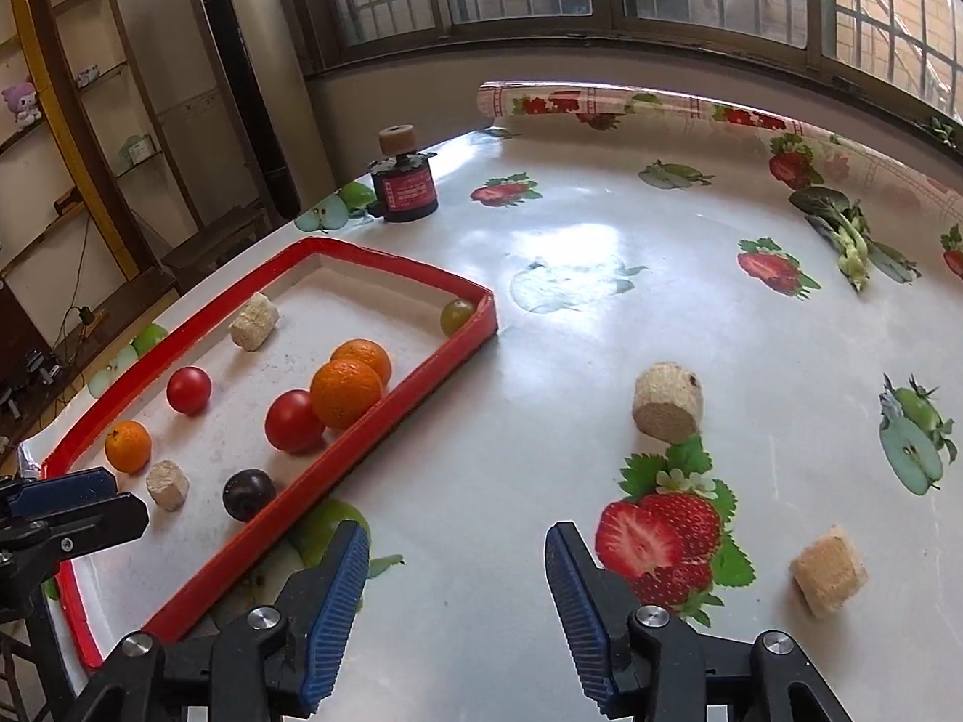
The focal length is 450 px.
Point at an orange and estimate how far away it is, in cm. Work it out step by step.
Location: (343, 390)
Edges: (315, 415), (368, 366)
Apparent size = √((368 − 315)² + (415 − 366)²) = 72 px
Real size ≈ 3.5 cm
Distance = focal length × real size / apparent size = 450 × 3.5 / 72 = 21.9 cm
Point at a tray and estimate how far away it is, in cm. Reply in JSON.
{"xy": [335, 291], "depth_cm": 33.2}
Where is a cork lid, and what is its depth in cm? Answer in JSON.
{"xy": [396, 141], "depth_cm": 34.4}
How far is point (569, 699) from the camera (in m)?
0.138
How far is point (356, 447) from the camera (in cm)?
20.7
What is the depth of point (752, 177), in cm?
38.2
